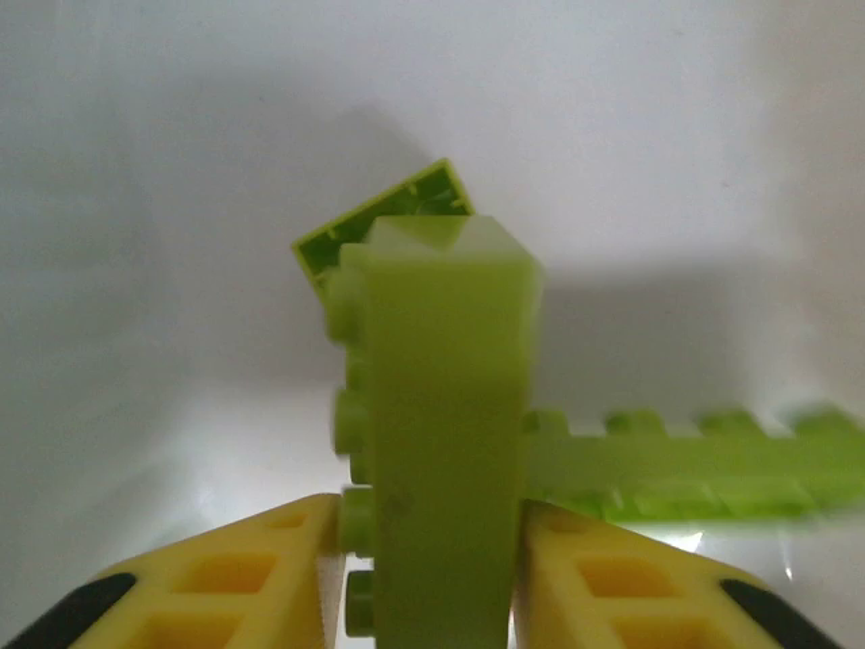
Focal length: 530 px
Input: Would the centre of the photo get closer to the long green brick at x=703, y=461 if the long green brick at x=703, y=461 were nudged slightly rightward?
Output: No.
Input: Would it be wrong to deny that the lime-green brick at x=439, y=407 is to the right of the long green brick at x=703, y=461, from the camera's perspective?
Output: No.
